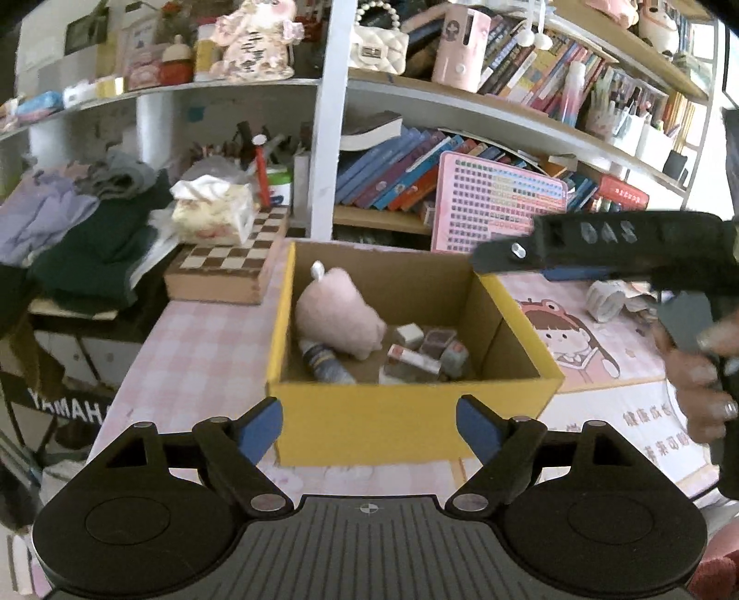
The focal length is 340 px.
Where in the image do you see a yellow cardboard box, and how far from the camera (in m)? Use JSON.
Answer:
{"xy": [407, 416], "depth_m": 0.253}

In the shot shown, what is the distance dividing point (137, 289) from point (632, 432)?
73.0 cm

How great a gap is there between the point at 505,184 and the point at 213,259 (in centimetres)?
57.5

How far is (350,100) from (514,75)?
0.40m

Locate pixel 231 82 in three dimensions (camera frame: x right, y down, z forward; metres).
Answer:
(-0.236, -0.401, 0.450)

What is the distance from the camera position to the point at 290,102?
0.72 m

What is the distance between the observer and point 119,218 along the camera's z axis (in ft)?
1.40

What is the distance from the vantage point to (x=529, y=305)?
0.58 m

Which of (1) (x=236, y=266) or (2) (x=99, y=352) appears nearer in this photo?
(1) (x=236, y=266)

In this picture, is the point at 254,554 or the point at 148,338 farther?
the point at 148,338

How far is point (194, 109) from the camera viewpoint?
2.311ft

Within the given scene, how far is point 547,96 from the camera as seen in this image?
55.9cm

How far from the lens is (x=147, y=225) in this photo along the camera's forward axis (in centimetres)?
46.7

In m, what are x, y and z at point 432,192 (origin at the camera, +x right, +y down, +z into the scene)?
(0.130, -0.267, 0.691)

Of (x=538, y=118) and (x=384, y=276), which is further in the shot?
(x=538, y=118)

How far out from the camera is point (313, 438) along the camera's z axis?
261mm

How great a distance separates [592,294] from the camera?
1.823ft

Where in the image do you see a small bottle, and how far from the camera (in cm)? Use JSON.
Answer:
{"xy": [325, 362], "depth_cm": 35.9}

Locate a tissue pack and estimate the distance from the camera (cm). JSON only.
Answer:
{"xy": [215, 215], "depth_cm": 45.1}

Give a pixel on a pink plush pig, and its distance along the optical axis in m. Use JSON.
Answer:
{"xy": [339, 314], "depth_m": 0.361}

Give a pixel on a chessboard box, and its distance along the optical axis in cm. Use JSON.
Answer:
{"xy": [227, 267], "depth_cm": 44.6}
